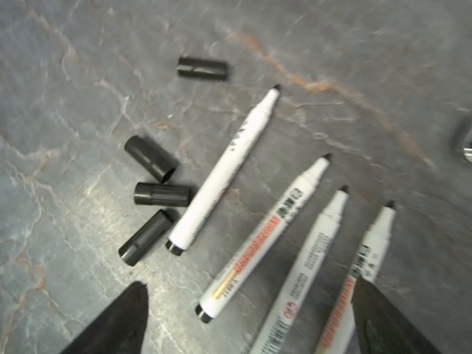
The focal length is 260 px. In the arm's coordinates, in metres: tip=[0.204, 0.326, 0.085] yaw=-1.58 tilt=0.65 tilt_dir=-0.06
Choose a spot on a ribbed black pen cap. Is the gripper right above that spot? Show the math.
Ribbed black pen cap: at (150, 194)
Going straight down, the gripper lands at: (245, 258)
Gap right in the image ≈ -0.060 m
Gap up in the image ≈ 0.036 m
Image right, in the arm's axes = (cos(yaw), sin(yaw)) = (cos(-1.58), sin(-1.58)) = (-0.009, -1.000)
Image up, in the arm's axes = (-sin(yaw), cos(yaw)) = (1.000, -0.009)
Move = gap right × image right + gap up × image up = -0.060 × (-0.009, -1.000) + 0.036 × (1.000, -0.009) = (0.037, 0.060) m
Target = tip + move = (0.204, 0.326) + (0.037, 0.060) = (0.241, 0.386) m
Distance to move = √(0.037² + 0.060²) = 0.070 m
Lined up (within 0.02 m)? 0.070 ≥ 0.02, so no
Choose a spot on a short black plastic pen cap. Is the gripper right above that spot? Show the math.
Short black plastic pen cap: at (135, 248)
Going straight down, the gripper lands at: (245, 258)
Gap right in the image ≈ -0.068 m
Gap up in the image ≈ 0.005 m
Image right, in the arm's axes = (cos(yaw), sin(yaw)) = (cos(-1.58), sin(-1.58)) = (-0.009, -1.000)
Image up, in the arm's axes = (-sin(yaw), cos(yaw)) = (1.000, -0.009)
Move = gap right × image right + gap up × image up = -0.068 × (-0.009, -1.000) + 0.005 × (1.000, -0.009) = (0.006, 0.068) m
Target = tip + move = (0.204, 0.326) + (0.006, 0.068) = (0.210, 0.394) m
Distance to move = √(0.006² + 0.068²) = 0.068 m
Lined up (within 0.02 m)? 0.068 ≥ 0.02, so no
